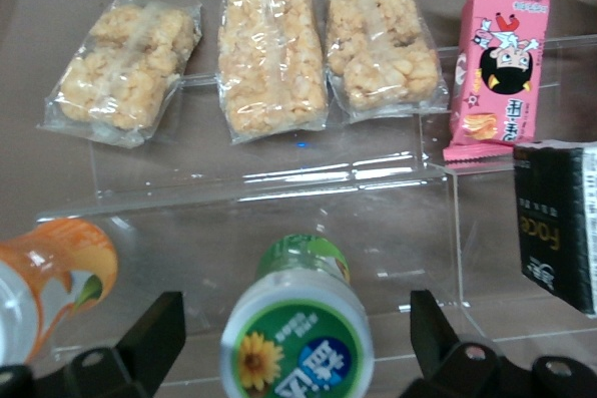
Input: how much further does the gripper need to advance to be level with the orange bottle near 58,269
Give it in cm. Return JSON.
Output: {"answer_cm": 1.1}
Input: how much left or right till im lined up with the orange bottle near 58,269
Give it in cm. Return JSON. Count right as positive.
Output: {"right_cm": -10.6}
